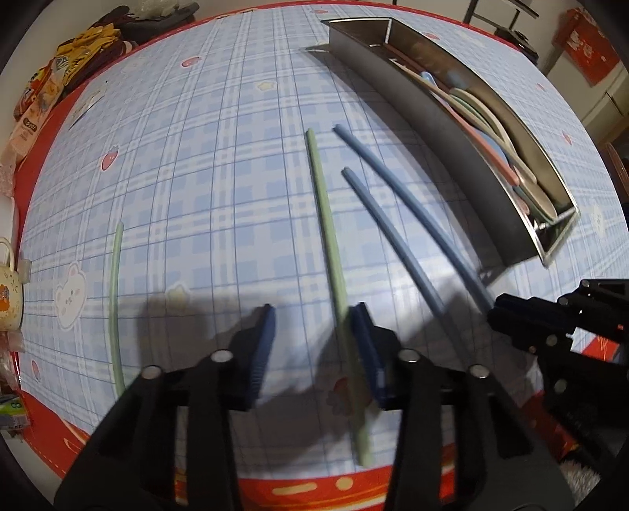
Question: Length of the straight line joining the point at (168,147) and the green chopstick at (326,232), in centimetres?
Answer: 15.3 centimeters

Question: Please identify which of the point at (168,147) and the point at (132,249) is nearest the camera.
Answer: The point at (132,249)

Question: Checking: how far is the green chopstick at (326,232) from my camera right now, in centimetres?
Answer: 14.1 centimeters

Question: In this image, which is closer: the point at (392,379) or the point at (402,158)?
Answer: The point at (392,379)

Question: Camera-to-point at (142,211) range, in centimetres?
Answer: 14.7 centimeters

